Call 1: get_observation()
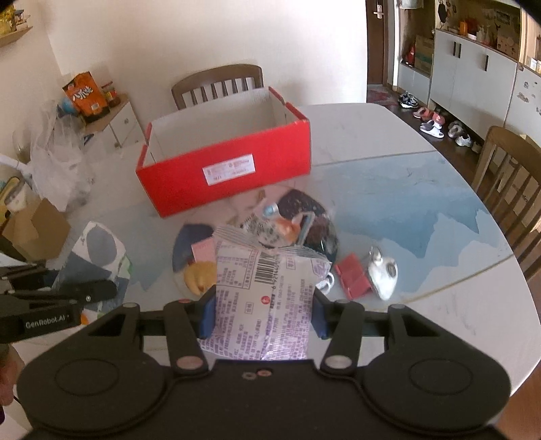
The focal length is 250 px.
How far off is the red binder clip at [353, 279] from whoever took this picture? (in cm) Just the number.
28.2
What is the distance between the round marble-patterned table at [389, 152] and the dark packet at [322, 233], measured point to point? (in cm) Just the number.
28.9
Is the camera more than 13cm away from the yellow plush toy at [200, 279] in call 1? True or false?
True.
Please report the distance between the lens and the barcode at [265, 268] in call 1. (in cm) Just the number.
13.0
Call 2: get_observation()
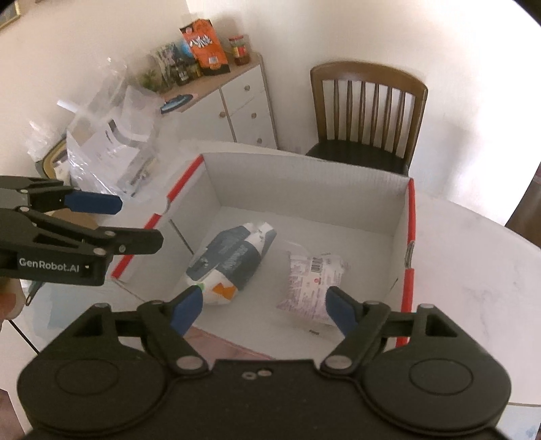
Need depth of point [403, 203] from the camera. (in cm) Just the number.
26.7
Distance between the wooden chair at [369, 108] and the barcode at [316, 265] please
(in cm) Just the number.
87.9
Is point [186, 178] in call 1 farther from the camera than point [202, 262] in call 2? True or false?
True.
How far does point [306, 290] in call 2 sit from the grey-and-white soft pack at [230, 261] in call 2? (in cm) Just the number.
8.6
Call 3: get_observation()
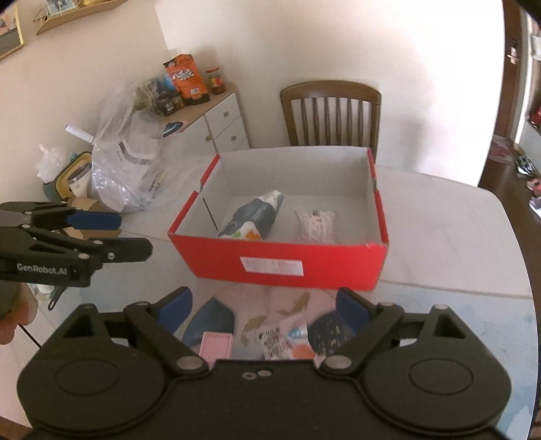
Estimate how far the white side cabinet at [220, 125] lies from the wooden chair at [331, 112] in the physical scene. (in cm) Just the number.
52.0
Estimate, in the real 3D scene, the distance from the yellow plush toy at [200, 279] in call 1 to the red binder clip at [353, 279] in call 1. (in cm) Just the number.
17.9
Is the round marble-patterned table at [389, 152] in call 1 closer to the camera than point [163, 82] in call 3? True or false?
True.
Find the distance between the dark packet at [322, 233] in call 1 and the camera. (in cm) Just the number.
31.1
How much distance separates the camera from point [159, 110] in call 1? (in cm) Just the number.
116.2
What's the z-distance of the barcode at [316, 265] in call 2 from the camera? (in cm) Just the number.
27.1
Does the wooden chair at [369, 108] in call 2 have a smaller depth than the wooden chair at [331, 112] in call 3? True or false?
True.
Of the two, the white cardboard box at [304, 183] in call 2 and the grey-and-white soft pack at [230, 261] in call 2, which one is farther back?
white cardboard box
